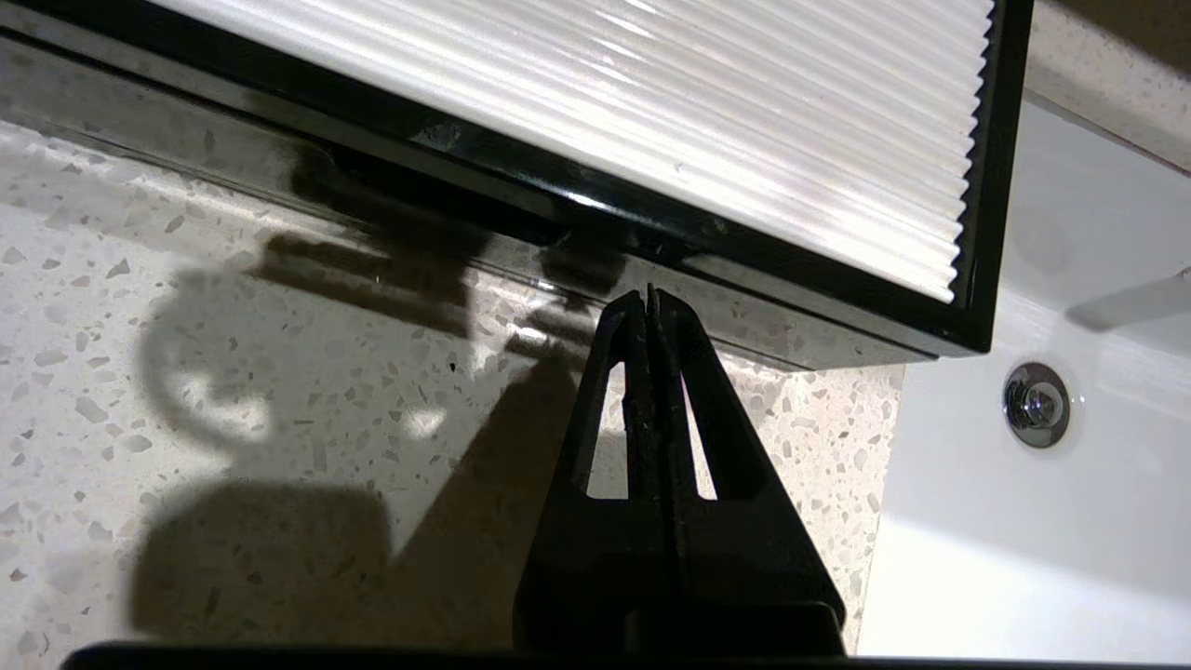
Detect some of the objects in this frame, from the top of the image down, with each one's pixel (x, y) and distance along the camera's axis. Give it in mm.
- white ribbed box: [841, 130], 119 mm
- metal sink drain: [1037, 403], 411 mm
- white sink: [989, 544], 378 mm

